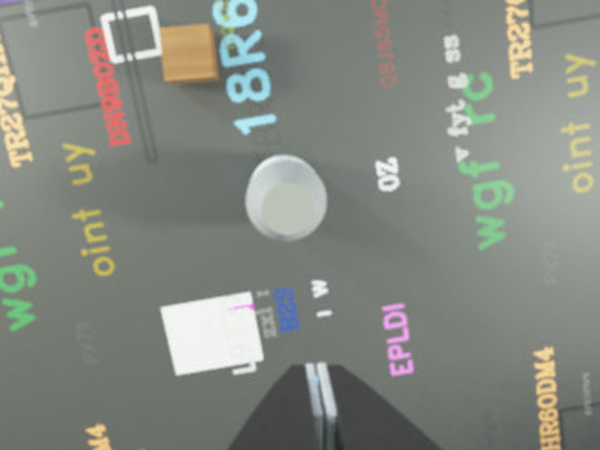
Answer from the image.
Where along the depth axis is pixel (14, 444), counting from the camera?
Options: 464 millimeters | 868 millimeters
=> 464 millimeters
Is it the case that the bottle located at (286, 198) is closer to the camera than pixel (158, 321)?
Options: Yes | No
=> Yes
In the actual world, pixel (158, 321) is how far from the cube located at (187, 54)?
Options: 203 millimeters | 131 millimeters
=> 203 millimeters
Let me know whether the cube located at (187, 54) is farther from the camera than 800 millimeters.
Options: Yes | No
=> No
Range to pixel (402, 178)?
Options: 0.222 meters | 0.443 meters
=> 0.443 meters
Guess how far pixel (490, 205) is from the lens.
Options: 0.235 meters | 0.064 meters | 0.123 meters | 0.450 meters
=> 0.450 meters
